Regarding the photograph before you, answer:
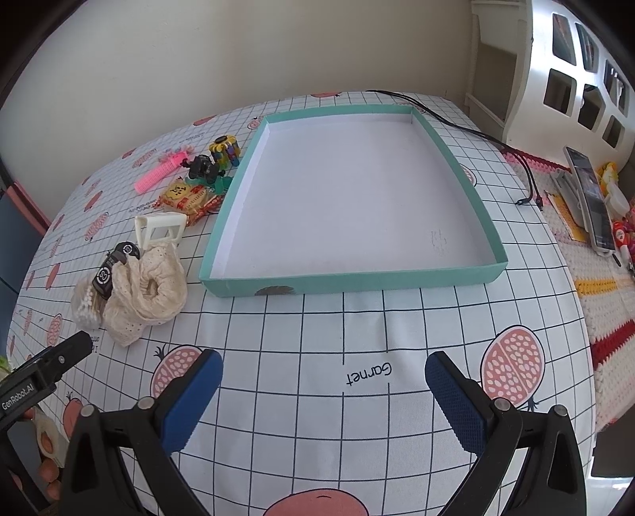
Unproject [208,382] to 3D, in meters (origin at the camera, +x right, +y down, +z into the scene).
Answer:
(-0.045, 0.043, 0.085)

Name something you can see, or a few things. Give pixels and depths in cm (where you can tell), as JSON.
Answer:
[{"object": "phone", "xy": [592, 201]}, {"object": "cream clip", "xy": [158, 231]}, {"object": "black cable", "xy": [476, 135]}, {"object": "pink hair roller", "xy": [152, 176], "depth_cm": 30.2}, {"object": "yellow toy", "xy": [224, 148], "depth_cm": 25.9}, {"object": "black toy car", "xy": [104, 278]}]

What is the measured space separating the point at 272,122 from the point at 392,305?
0.32 m

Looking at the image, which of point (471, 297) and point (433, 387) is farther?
point (471, 297)

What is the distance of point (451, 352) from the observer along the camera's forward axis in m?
0.14

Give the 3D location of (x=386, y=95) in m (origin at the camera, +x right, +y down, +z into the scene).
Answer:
(0.138, -0.365, 0.370)

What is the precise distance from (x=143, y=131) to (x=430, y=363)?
0.74 meters

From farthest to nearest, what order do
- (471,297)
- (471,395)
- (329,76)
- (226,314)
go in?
(329,76) → (226,314) → (471,297) → (471,395)

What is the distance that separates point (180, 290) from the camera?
0.583ft

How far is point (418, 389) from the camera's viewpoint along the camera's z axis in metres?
0.13

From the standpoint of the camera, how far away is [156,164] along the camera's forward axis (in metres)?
0.39

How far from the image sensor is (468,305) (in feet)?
0.49

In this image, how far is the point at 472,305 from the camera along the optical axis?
148 millimetres

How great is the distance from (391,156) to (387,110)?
114mm

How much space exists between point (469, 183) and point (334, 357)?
196 millimetres

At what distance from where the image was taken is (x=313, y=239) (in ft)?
0.65

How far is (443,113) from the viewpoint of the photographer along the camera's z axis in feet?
1.02

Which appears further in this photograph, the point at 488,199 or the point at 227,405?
the point at 488,199
